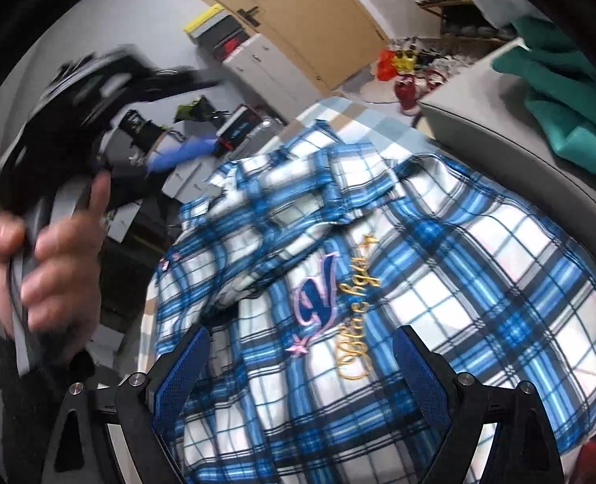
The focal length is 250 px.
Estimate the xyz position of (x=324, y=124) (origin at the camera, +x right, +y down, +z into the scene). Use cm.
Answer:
(3.9, -17.7, 33.9)

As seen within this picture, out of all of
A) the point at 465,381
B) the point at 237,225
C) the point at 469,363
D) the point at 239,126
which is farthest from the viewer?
the point at 239,126

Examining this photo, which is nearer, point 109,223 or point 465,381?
point 465,381

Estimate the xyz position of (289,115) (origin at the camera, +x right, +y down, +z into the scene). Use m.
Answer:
(-0.051, -0.734, 1.283)

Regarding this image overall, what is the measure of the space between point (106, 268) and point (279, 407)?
2.08m

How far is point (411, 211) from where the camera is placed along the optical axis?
19.9 centimetres

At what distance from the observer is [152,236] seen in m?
1.83

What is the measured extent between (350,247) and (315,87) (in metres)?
1.34

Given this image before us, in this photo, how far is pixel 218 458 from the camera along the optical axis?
17.4 cm

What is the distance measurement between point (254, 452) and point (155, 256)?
79.94 inches

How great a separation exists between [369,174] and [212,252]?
0.820 feet

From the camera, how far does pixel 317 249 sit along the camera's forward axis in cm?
25.2

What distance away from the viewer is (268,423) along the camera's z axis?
16.8cm

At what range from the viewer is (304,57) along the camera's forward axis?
1.48m

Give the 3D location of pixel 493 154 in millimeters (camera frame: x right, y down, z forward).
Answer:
(151, -72, 138)

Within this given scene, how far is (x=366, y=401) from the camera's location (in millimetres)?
137

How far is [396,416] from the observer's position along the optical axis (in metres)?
0.12

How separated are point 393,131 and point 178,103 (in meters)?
1.78

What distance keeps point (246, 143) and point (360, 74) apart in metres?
1.15

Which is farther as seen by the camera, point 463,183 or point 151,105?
point 151,105

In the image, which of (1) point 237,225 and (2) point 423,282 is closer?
(2) point 423,282

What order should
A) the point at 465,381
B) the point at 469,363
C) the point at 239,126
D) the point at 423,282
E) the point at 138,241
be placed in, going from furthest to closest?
the point at 138,241 > the point at 239,126 > the point at 423,282 > the point at 469,363 > the point at 465,381

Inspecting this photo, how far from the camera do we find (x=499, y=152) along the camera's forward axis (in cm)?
12.8
